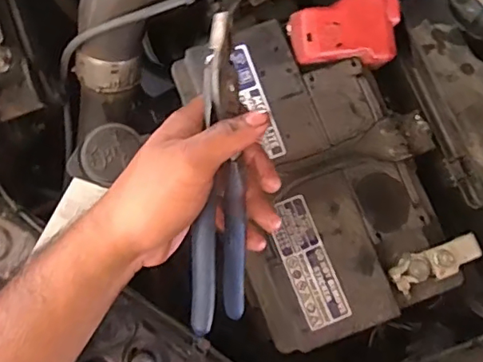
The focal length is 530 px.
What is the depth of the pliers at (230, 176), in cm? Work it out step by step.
Edges: (212, 20), (212, 323)
Actual span across the line of sight ≈ 20.2 cm
Span in the image = 323 − 20 = 303 px
Depth = focal length × actual span ÷ span in the image = 530 × 20.2 ÷ 303 = 35.3 cm
